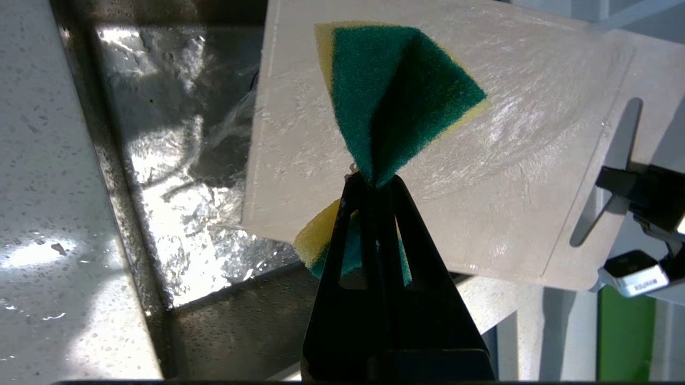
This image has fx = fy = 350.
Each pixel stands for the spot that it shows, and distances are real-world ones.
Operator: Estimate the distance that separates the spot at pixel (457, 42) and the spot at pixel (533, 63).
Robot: 79 millimeters.
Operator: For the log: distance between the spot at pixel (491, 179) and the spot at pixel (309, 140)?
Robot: 182 millimeters.
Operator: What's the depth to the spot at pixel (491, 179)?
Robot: 344 millimeters.
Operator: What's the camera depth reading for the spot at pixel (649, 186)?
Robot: 324 millimeters.
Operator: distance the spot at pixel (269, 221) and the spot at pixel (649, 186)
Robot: 357 millimeters.
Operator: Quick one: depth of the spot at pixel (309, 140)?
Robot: 312 millimeters.
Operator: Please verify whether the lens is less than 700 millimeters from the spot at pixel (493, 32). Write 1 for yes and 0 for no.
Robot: 1
